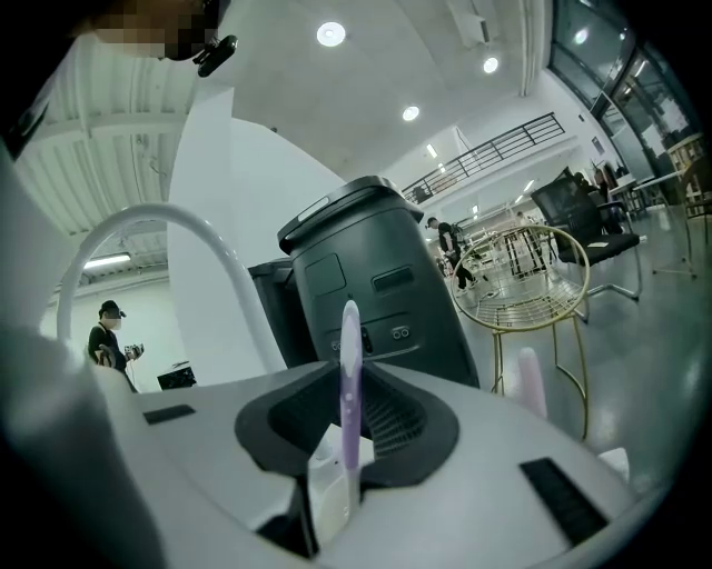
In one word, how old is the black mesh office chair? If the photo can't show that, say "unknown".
Unknown
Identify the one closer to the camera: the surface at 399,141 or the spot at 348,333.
the spot at 348,333
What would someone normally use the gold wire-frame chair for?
It is normally used for sitting on.
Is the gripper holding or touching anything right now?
It seems to have a slim purple and white object between its jaws, though I can't tell exactly what it is.
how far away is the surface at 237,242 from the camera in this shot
51.9 cm
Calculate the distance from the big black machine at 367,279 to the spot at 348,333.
39.7 cm
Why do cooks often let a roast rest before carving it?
Resting helps the meat keep more of its juices when it is cut.
